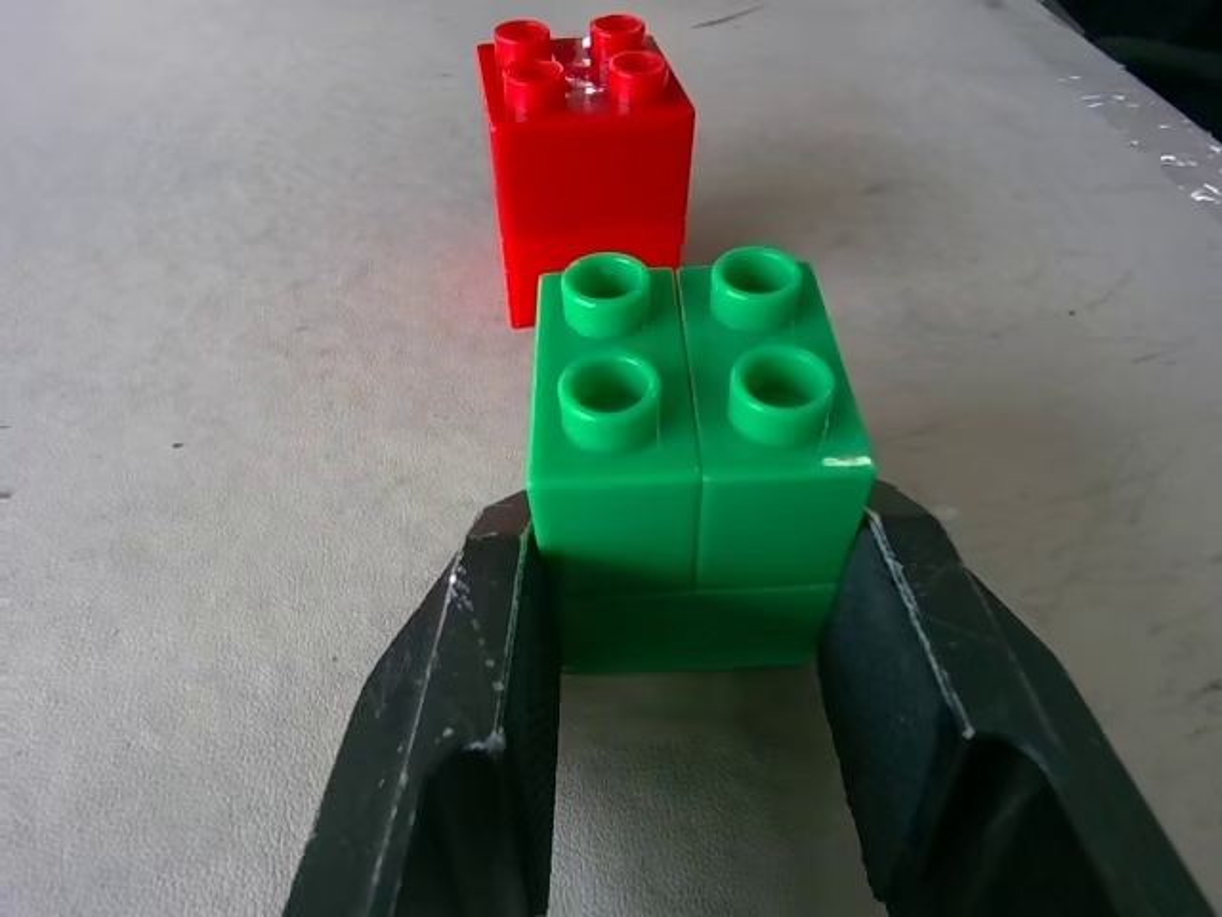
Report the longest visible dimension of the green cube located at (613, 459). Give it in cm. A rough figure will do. approx. 4 cm
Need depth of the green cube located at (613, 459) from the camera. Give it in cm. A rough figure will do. approx. 7 cm
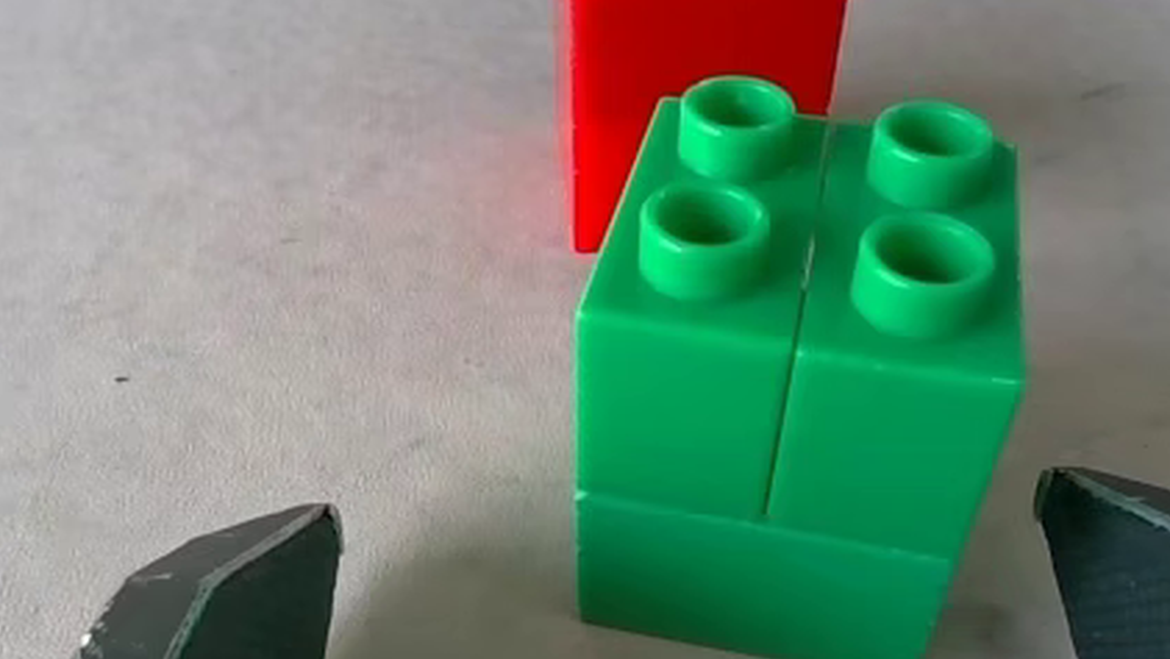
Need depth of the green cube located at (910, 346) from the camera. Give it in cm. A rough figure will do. approx. 8 cm
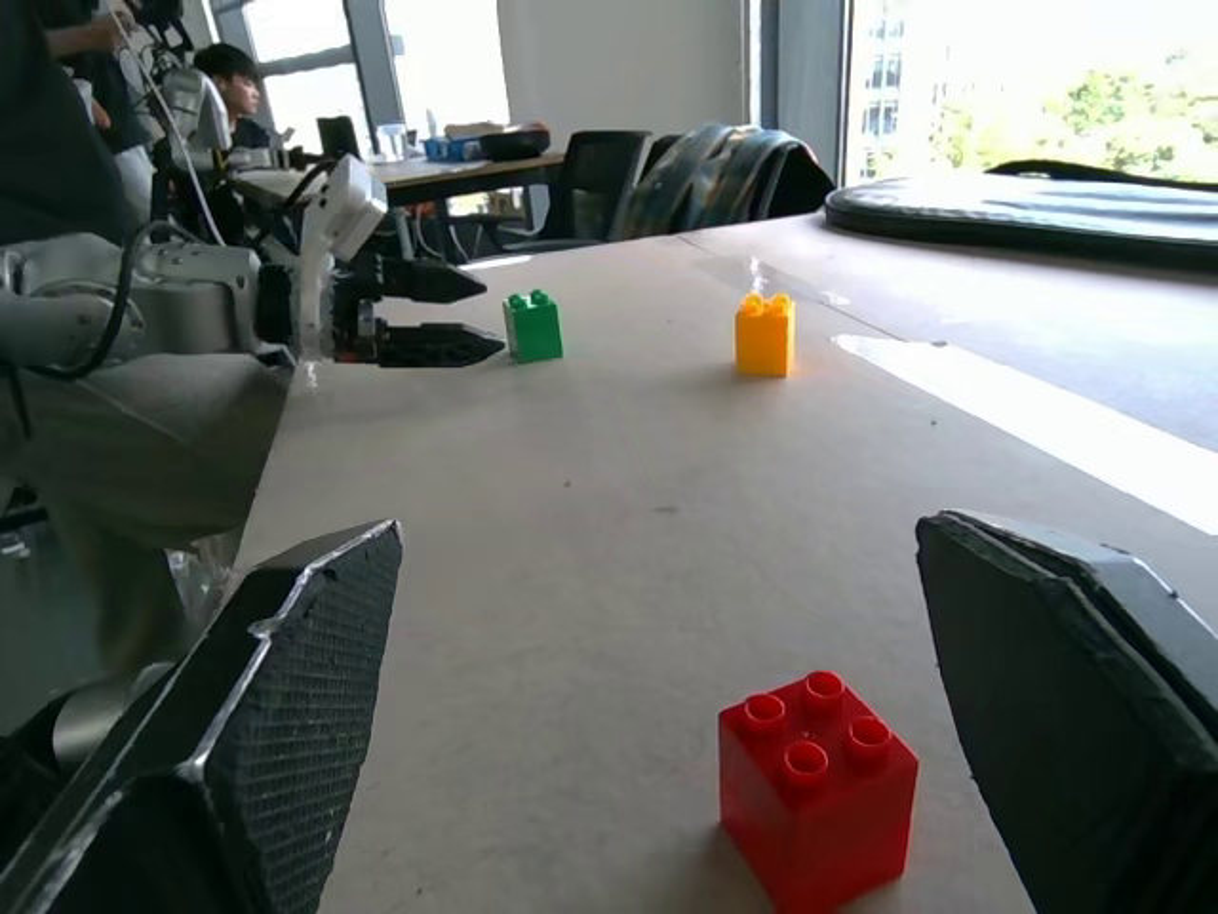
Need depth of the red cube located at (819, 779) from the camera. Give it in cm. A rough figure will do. approx. 15 cm
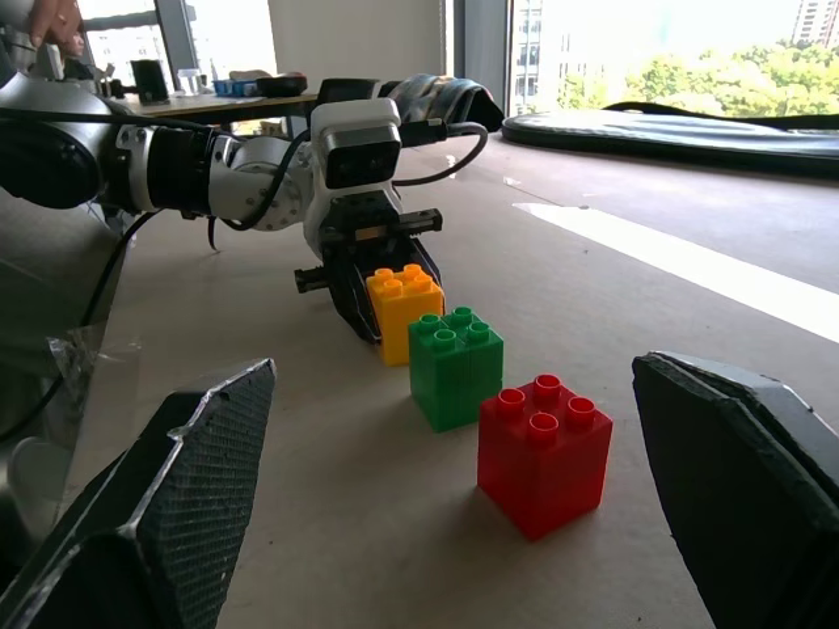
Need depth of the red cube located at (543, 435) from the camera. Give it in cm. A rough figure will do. approx. 15 cm
